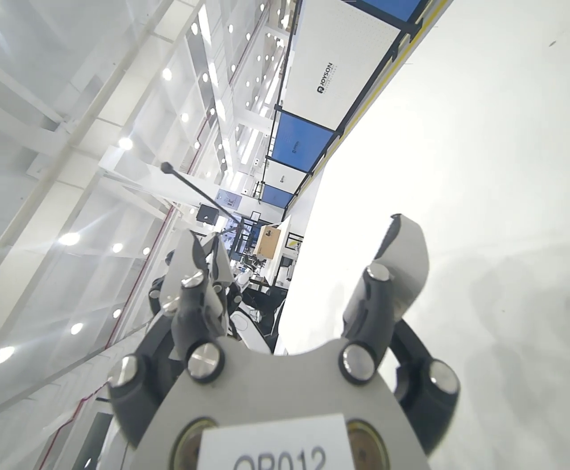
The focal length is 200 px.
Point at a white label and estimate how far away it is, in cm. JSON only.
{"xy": [280, 444], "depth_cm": 4.1}
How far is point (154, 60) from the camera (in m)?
3.476
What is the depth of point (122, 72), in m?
3.241
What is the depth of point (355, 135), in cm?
51.1
